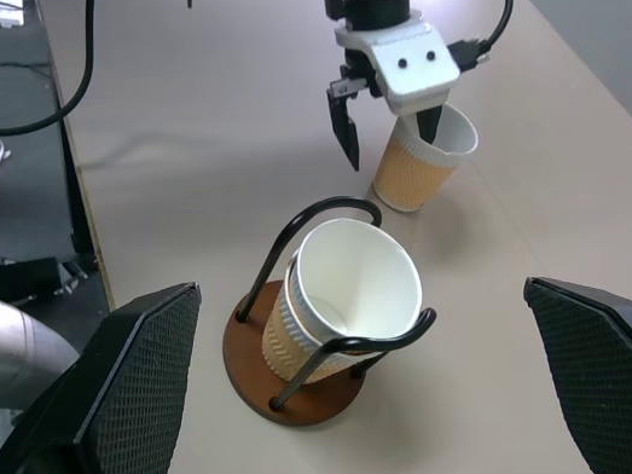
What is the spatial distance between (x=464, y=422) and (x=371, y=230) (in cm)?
18.2

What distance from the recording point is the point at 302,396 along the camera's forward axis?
32.1 centimetres

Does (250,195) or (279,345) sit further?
(250,195)

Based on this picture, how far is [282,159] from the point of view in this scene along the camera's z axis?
44.2cm

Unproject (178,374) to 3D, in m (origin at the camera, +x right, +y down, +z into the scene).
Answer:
(-0.026, 0.026, 0.090)

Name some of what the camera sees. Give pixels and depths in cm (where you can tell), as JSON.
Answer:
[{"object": "holder", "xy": [249, 358], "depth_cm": 32.3}, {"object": "nested cups", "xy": [342, 294]}]

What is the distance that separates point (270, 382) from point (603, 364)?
0.265 metres

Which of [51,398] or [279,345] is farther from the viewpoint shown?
[279,345]

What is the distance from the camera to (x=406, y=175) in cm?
41.5

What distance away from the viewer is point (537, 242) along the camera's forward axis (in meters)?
0.488

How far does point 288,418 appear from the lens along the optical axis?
0.311m

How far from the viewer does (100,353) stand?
70 mm

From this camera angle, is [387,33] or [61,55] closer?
[387,33]

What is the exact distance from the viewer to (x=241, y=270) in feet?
1.203

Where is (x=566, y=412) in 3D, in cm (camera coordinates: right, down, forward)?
(4.7, 3.3, 9.0)

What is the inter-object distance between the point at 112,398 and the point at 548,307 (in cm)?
8.1

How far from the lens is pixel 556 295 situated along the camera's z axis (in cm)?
9.2

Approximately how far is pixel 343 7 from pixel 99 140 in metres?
0.218
